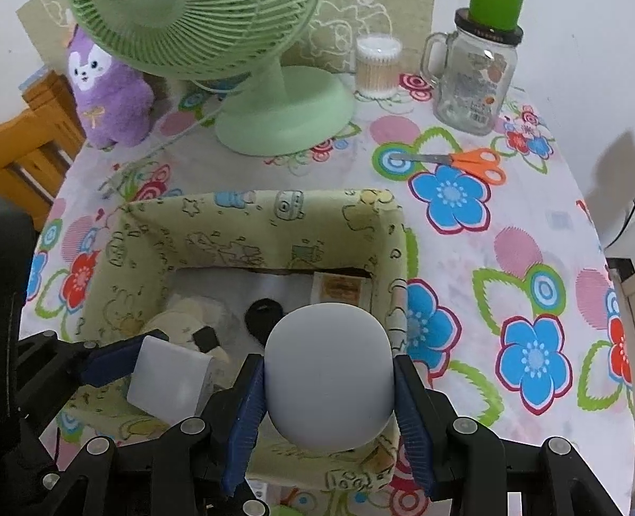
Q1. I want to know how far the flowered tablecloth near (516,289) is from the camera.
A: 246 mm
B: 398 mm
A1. A: 246 mm

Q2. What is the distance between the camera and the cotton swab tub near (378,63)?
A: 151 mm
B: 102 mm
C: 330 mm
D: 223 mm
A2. C: 330 mm

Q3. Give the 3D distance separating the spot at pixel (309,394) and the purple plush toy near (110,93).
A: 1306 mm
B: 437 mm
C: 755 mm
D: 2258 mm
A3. B: 437 mm

